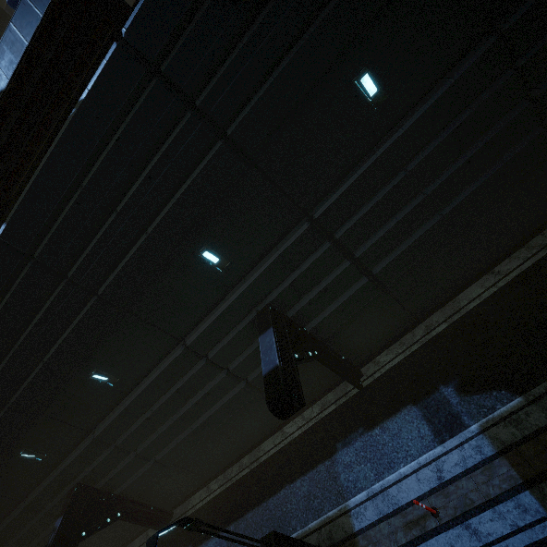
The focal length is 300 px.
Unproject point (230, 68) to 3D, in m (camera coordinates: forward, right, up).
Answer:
(6.43, -0.96, 4.57)

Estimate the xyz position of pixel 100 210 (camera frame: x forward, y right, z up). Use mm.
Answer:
(7546, -4518, 1665)

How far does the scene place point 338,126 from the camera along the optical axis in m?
7.47

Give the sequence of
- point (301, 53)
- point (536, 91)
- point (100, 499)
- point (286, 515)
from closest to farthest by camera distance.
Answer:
1. point (301, 53)
2. point (536, 91)
3. point (286, 515)
4. point (100, 499)

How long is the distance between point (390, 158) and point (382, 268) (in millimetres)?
3325

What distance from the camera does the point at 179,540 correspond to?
44.1ft

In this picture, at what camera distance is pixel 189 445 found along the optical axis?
41.3 ft

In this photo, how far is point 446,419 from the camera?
8500 mm

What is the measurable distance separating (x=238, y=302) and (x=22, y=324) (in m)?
6.63

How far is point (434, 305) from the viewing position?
1070 centimetres

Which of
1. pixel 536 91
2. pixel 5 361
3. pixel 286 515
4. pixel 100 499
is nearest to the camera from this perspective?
pixel 536 91

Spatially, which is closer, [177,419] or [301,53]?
[301,53]

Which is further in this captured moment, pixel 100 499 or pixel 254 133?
pixel 100 499

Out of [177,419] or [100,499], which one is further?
[100,499]

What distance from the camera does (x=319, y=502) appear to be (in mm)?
9801

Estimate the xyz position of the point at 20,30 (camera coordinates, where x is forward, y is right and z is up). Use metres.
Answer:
(6.25, -5.59, 5.40)

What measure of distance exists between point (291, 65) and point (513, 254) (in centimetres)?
905

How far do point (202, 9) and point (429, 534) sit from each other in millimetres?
12914

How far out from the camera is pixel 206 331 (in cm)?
981

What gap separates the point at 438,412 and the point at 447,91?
860cm

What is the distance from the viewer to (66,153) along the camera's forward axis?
6.83m

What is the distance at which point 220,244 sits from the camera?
863 centimetres

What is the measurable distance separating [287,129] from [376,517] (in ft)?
35.1
